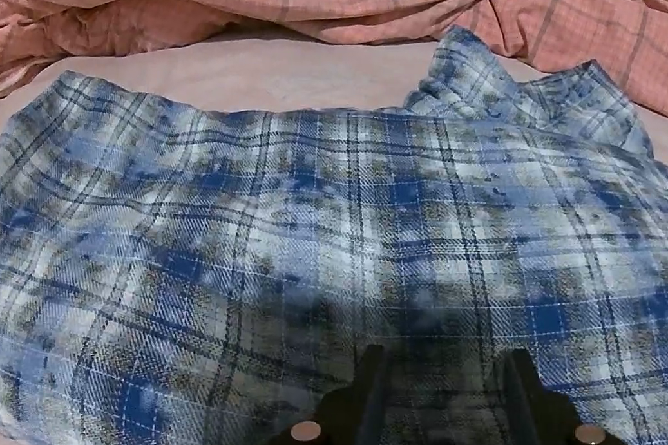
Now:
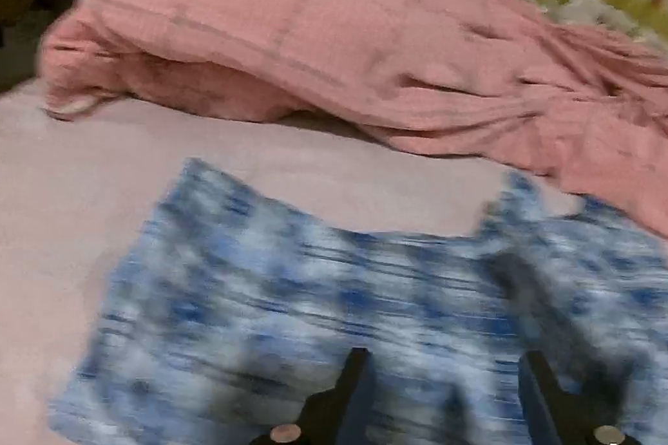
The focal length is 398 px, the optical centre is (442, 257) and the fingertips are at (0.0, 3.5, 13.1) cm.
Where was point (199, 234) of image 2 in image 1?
[52, 139]
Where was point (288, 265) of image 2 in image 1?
[142, 156]
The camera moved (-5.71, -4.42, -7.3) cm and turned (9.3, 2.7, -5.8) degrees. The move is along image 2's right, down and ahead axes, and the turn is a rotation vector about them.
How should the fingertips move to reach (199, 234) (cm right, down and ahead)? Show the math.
In image 1: (52, 139)
Lens distortion: too large to triangulate
Depth by eye ≈ 19.3 cm
Right of the camera ≈ -13.7 cm
Down from the camera ≈ -1.3 cm
Offset = (right, down, depth) − fingertips = (-13.7, -1.3, 19.3) − (0.0, 3.5, 13.1) = (-13.7, -4.8, 6.2) cm
If I closed now, would that point be between the fingertips? no
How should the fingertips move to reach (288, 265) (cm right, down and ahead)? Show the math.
In image 1: (142, 156)
Lens distortion: too large to triangulate
Depth by eye ≈ 22.1 cm
Right of the camera ≈ -9.0 cm
Down from the camera ≈ 0.5 cm
Offset = (right, down, depth) − fingertips = (-9.0, 0.5, 22.1) − (0.0, 3.5, 13.1) = (-9.0, -3.0, 9.0) cm
If I closed now, would that point be between the fingertips? no
